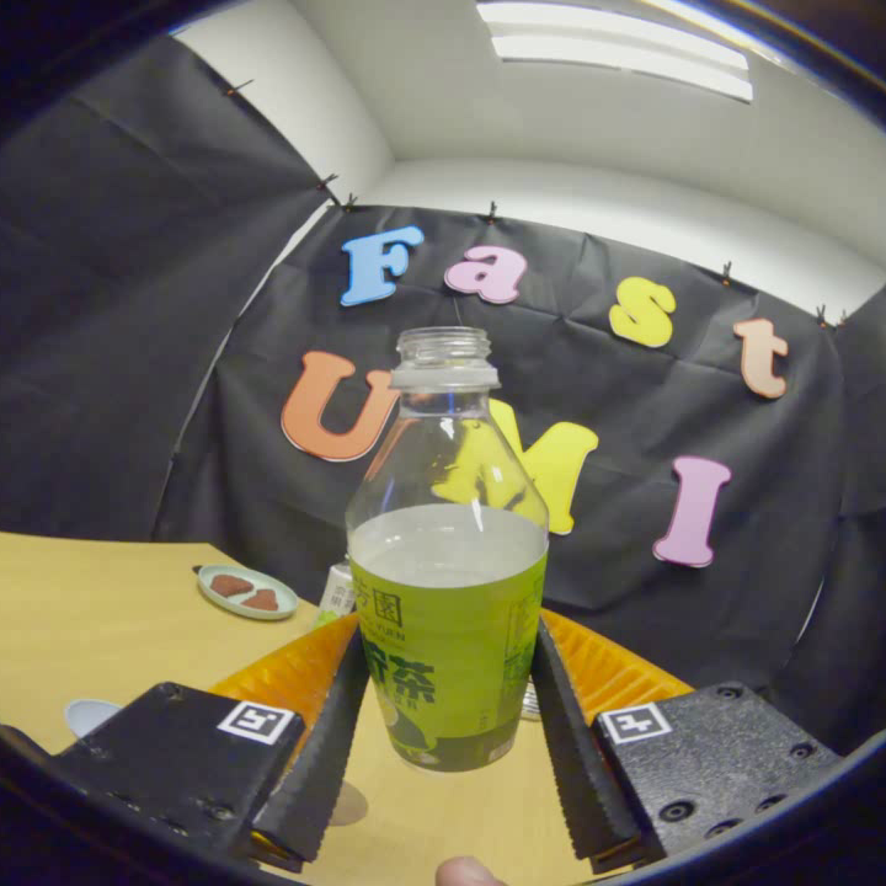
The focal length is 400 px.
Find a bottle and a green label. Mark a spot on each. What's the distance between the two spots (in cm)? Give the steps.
Bottle: at (447, 514), depth: about 10.3 cm
Green label: at (447, 635), depth: about 9.8 cm
Gap across the image: about 3.9 cm
Depth gap = 10.3 - 9.8 = 0.5 cm
Distance = sqrt(gap across the image^2 + depth gap^2) = sqrt(3.9^2 + 0.5^2) = 3.9 cm
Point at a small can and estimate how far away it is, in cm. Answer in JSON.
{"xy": [337, 604], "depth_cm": 57.5}
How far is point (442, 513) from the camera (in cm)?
10.3
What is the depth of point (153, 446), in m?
0.868
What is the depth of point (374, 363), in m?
0.976
